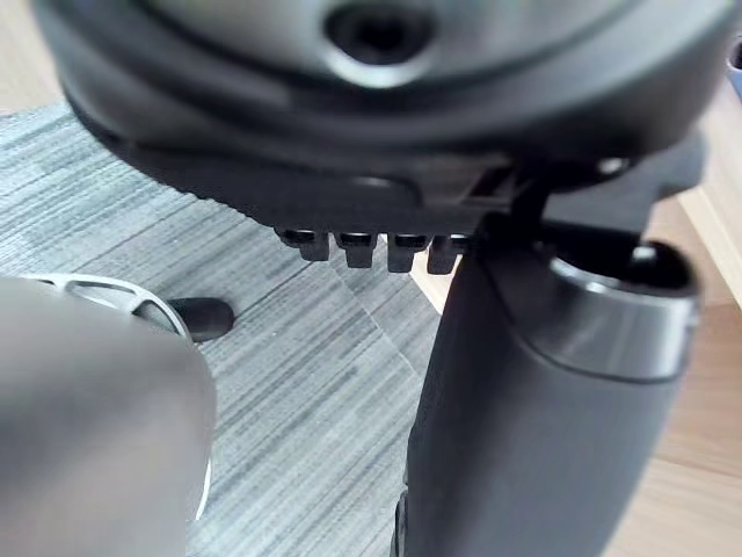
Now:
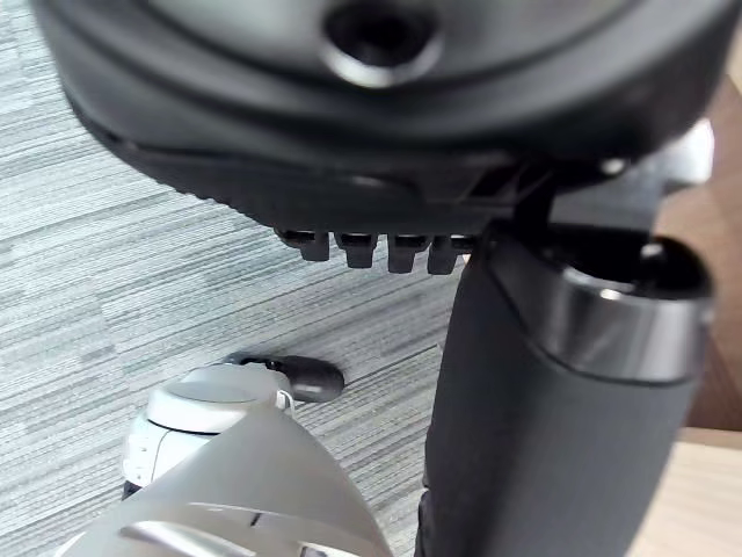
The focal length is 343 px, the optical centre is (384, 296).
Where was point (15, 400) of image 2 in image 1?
out of view
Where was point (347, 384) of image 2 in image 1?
[237, 316]
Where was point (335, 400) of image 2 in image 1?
[230, 334]
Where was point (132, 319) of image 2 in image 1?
out of view
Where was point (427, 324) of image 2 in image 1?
hidden
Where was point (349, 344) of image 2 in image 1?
[226, 274]
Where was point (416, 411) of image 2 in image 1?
[315, 322]
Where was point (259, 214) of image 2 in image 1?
on the gripper
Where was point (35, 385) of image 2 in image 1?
out of view
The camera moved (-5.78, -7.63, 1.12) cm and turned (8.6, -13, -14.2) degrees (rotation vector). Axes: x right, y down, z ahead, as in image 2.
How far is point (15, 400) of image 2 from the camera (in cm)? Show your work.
Same point in image 1: out of view, so can't triangulate
Depth ≈ 49.5 cm
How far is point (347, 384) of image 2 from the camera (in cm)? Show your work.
Same point in image 1: (237, 316)
Lens distortion: small
Corrected for the turn = (237, 316) rotated by (-8.6, 13, 14.2) degrees = (314, 339)
Shift in y = 339 - 384 = -45 px
Pixels from centre = 339 - 296 = 43 px
Depth = (focal length * move down - pixels from centre * move ahead) / shift = (343 * (-7.63) - 43 * 1.12) / (-45) = (-2617.09 - 48.16) / (-45) = -2665.25 / (-45) = 59.2 cm
